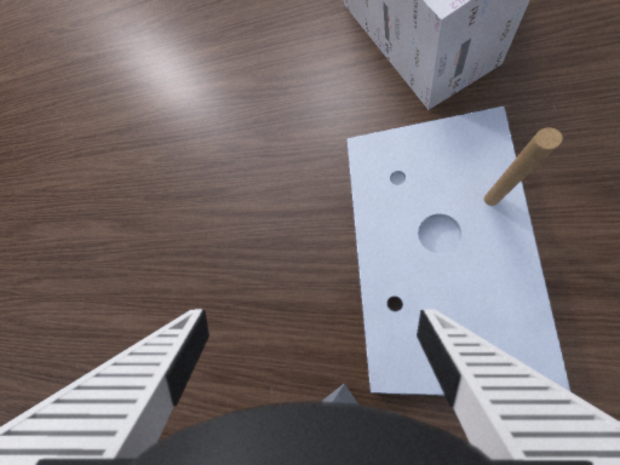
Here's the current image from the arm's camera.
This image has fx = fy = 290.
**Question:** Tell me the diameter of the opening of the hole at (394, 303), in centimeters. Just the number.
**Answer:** 0.8

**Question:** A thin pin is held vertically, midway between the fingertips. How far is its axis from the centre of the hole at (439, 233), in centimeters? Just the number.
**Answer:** 6.6

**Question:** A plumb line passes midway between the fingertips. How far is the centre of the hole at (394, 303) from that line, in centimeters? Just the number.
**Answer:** 2.8

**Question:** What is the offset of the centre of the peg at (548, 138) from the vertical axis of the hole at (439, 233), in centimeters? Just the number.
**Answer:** 3.0

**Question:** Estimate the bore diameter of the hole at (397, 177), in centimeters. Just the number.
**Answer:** 0.8

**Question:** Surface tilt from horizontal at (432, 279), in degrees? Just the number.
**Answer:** 0

